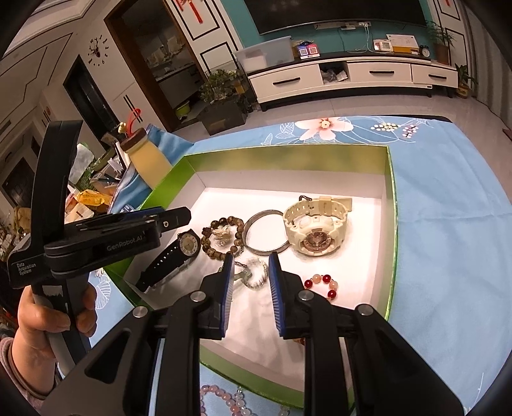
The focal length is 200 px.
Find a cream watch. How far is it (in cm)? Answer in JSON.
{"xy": [313, 233], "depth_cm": 16.3}
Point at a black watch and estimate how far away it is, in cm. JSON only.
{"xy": [178, 254], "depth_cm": 22.1}
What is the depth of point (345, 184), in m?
0.20
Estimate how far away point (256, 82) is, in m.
1.43
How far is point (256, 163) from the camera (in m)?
0.24
